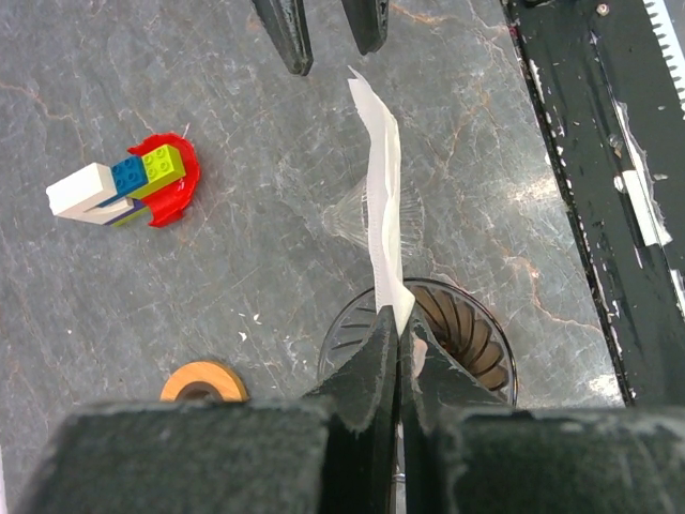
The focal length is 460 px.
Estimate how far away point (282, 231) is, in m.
0.493
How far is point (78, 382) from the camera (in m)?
0.536
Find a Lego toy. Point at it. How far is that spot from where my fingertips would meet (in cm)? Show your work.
Where the fingertips would meet: pixel (400, 316), depth: about 14.9 cm
Lego toy: pixel (104, 195), depth: about 47.0 cm
Ahead = object depth - fingertip depth = 47.0 - 14.9 = 32.1 cm
Right of the fingertips: about -30.7 cm
Down from the fingertips: about -8.3 cm
Distance = sqrt(ahead^2 + right^2 + down^2) = sqrt(32.1^2 + (-30.7)^2 + (-8.3)^2) = 45.2 cm
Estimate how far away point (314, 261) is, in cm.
48.2
